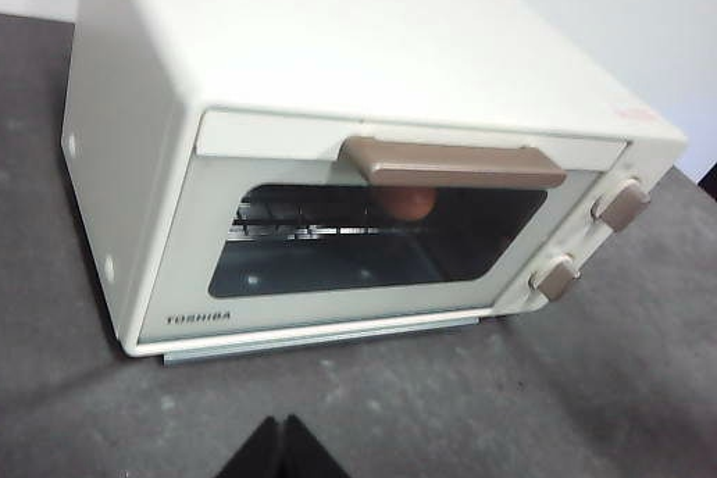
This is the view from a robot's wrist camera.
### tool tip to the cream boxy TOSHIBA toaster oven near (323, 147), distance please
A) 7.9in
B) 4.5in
A) 7.9in

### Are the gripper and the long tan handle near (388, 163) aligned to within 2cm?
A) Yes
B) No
B) No

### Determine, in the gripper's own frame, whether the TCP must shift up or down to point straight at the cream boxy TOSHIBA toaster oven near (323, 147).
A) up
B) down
A) up

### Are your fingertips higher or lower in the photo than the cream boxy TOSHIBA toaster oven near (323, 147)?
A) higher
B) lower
B) lower

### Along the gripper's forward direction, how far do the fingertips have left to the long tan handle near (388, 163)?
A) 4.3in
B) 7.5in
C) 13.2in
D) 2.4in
B) 7.5in

